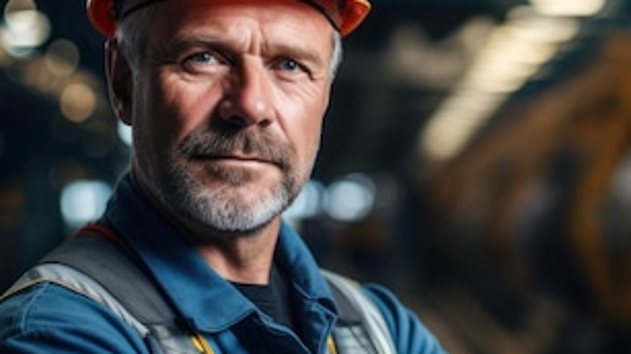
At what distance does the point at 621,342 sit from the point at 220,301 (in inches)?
344

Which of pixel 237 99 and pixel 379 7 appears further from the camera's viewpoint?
pixel 379 7

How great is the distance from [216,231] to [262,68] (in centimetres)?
26

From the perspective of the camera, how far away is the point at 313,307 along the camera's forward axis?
199 centimetres

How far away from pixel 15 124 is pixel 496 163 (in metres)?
9.18

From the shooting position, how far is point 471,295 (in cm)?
2467

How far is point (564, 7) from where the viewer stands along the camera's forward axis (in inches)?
507

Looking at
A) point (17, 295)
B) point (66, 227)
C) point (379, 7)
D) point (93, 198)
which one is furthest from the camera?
point (93, 198)

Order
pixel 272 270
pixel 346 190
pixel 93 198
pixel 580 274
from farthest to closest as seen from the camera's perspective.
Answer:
1. pixel 346 190
2. pixel 93 198
3. pixel 580 274
4. pixel 272 270

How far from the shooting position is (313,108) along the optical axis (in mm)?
2000

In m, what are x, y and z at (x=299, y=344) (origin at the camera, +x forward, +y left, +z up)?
(1.89, 0.02, -0.25)

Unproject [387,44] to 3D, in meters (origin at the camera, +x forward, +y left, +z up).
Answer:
(16.43, -0.93, 1.72)

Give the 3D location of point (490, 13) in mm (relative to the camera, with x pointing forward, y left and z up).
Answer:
(13261, -1839, 1723)

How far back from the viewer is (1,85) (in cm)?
1606

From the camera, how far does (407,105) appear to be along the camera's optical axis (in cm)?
2293

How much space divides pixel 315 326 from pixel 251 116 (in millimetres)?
342

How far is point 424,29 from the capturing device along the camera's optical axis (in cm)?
1668

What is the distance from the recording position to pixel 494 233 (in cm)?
1840

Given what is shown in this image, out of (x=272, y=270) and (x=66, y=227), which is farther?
(x=66, y=227)

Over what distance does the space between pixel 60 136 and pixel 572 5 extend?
19173mm

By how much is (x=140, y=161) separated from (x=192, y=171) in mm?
118

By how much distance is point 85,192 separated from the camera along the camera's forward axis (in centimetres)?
3576

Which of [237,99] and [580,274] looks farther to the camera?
[580,274]
